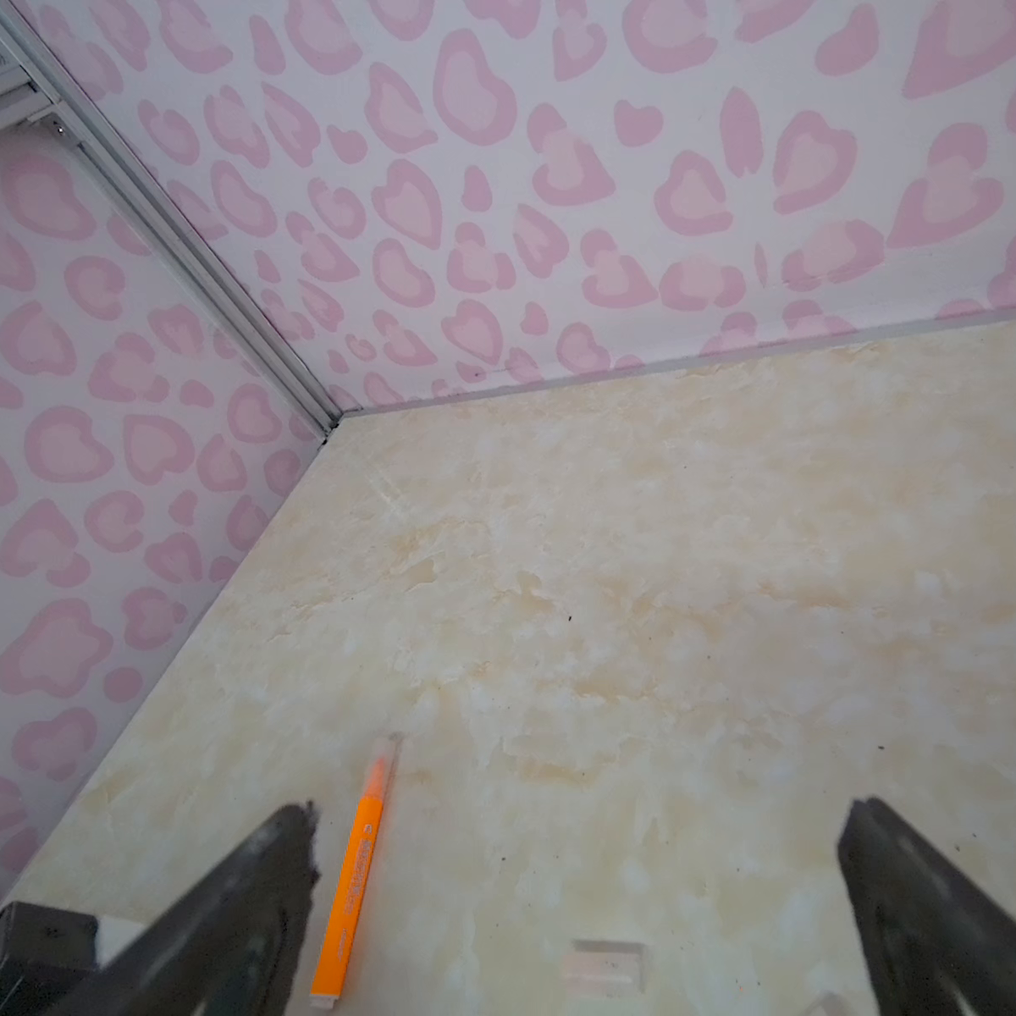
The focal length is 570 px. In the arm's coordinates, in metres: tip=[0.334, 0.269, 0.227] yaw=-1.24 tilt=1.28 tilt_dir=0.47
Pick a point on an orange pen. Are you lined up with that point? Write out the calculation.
Orange pen: at (368, 816)
Where the gripper would land, going straight down: (780, 1002)
Gap right in the image: about -0.228 m
Gap up in the image: about 0.094 m
Image right, in the arm's axes = (cos(yaw), sin(yaw)) = (cos(-1.24), sin(-1.24)) = (0.325, -0.946)
Image up, in the arm's axes = (-sin(yaw), cos(yaw)) = (0.946, 0.325)
Move = gap right * image right + gap up * image up = -0.228 * (0.325, -0.946) + 0.094 * (0.946, 0.325) = (0.015, 0.246) m
Target = tip + move = (0.334, 0.269) + (0.015, 0.246) = (0.349, 0.515) m
Distance to move = sqrt(0.015^2 + 0.246^2) = 0.246 m
Lined up (within 0.02 m)? 0.246 >= 0.02, so no
